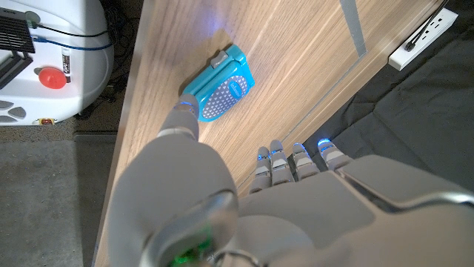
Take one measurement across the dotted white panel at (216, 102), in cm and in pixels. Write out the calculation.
Real size ≈ 6.0 cm
Edge pixels: (202, 116), (244, 78)
Apparent size = √((244 − 202)² + (116 − 78)²) = 57 px
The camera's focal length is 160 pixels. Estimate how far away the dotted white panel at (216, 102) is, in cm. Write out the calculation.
Distance = focal length × real size ÷ apparent size = 160 × 6.0 ÷ 57 = 16.8 cm
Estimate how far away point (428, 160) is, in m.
0.608
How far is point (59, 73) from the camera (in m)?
0.547
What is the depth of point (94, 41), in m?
0.530
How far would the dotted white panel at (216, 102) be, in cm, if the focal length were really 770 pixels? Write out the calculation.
Distance = focal length × real size ÷ apparent size = 770 × 6.0 ÷ 57 = 81.1 cm
